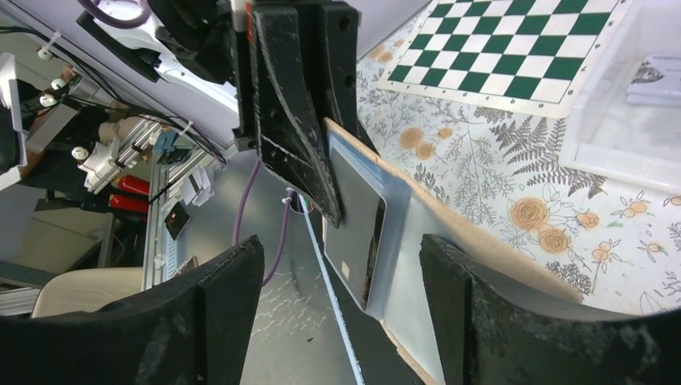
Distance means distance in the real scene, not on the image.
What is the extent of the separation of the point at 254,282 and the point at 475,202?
0.366 metres

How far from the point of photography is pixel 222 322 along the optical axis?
0.098 metres

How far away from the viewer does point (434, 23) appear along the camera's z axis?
635 millimetres

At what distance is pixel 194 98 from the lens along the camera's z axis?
0.731m

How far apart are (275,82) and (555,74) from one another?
1.399 ft

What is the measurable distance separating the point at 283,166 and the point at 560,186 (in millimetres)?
328

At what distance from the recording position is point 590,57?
1.439ft

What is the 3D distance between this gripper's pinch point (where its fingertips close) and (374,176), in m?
0.033

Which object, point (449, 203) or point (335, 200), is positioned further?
point (449, 203)

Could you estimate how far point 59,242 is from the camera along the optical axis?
8.720 ft

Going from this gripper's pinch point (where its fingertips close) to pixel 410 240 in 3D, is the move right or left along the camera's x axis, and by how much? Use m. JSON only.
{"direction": "right", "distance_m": 0.032}

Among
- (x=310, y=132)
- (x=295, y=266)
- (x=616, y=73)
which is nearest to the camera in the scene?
(x=310, y=132)

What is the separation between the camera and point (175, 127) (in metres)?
0.773

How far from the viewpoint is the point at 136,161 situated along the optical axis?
1231 millimetres

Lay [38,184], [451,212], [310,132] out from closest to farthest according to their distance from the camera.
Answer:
[451,212]
[310,132]
[38,184]

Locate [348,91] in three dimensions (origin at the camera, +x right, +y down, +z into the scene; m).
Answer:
(0.003, -0.063, 0.207)

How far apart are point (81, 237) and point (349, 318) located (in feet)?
10.270

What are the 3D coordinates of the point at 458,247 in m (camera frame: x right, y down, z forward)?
(0.044, 0.020, 0.135)

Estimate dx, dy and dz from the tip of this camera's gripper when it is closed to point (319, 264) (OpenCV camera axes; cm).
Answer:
(-3.6, 8.5, 37.8)

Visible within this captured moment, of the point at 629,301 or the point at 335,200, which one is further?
the point at 629,301

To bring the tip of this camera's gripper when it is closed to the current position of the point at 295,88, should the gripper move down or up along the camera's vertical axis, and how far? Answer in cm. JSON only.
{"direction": "up", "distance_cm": 7.8}

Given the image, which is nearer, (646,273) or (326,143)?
(326,143)

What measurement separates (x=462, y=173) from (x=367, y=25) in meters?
0.460

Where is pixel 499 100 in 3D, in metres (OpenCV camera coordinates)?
(0.219, -0.135, 0.484)

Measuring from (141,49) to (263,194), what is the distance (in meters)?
0.315

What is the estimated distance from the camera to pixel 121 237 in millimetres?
2548

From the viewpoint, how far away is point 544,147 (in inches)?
16.56
